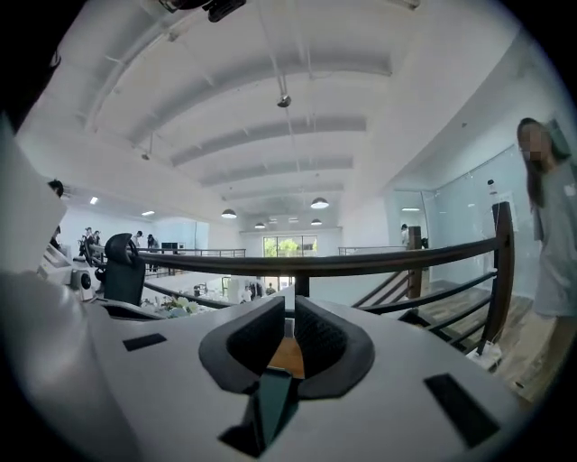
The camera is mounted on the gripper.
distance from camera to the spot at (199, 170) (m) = 4.06
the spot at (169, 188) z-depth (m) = 3.85
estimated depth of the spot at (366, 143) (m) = 2.74
